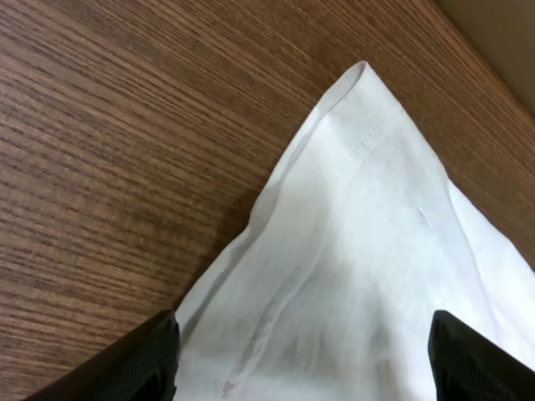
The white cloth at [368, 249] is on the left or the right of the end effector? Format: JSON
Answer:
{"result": "right"}
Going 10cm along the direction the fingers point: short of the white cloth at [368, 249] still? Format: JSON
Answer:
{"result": false}
